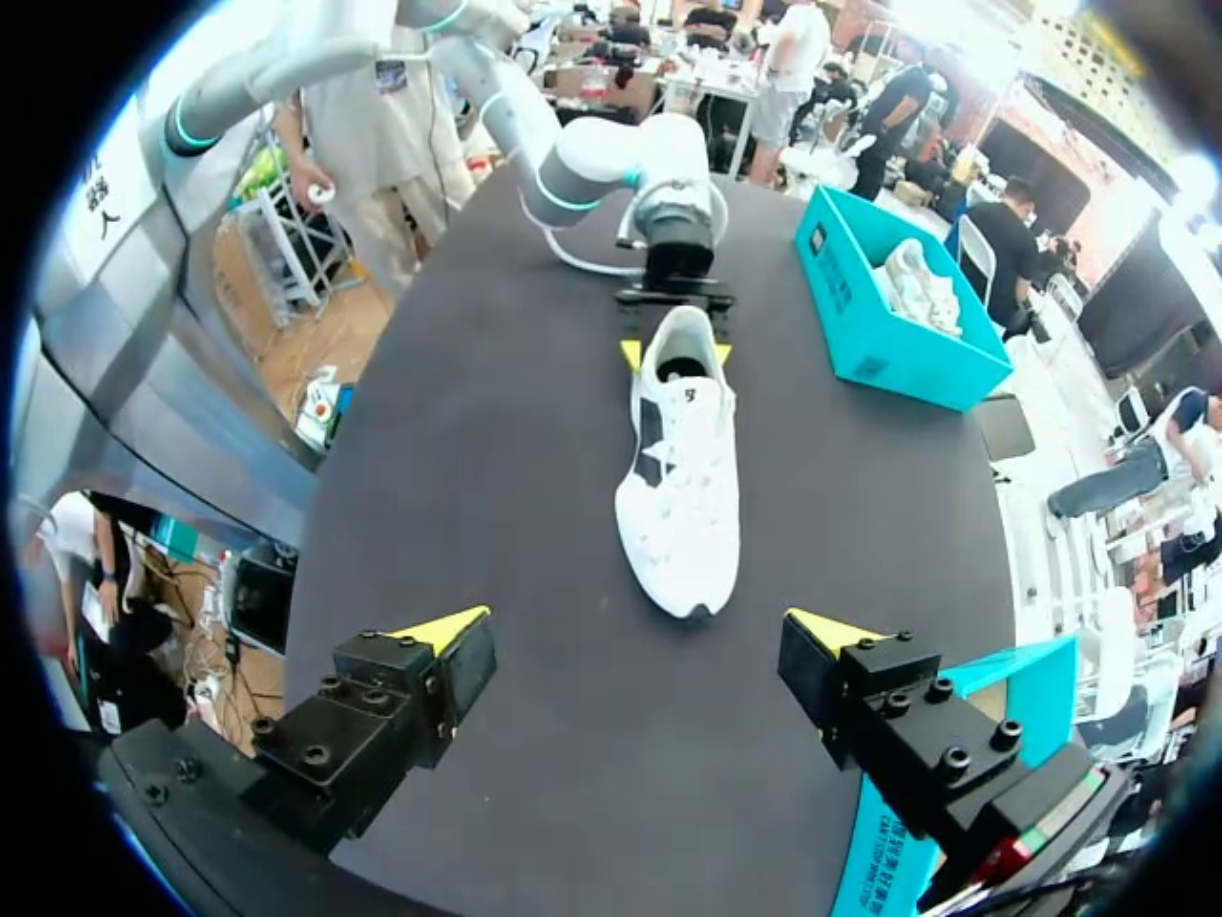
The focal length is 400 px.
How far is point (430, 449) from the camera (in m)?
0.401
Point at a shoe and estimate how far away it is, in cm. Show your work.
Location: (676, 497)
Edges: (632, 462), (736, 462)
Size in the image = 736 − 632 = 104 px
Physical size ≈ 9.4 cm
Distance = focal length × physical size ÷ size in the image = 400 × 9.4 ÷ 104 = 36.2 cm
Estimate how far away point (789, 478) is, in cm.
43.5
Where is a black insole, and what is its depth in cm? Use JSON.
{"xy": [676, 367], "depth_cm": 42.1}
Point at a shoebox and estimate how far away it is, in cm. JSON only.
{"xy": [881, 348], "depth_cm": 44.2}
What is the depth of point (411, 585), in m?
0.340
